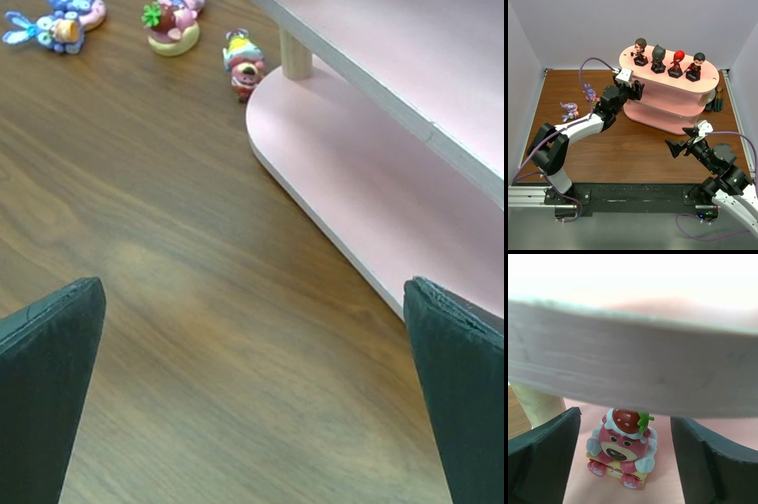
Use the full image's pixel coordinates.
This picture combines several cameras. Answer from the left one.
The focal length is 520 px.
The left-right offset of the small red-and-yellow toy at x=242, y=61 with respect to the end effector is 1.2 cm left.
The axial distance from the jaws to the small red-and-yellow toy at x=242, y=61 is 38.6 cm.
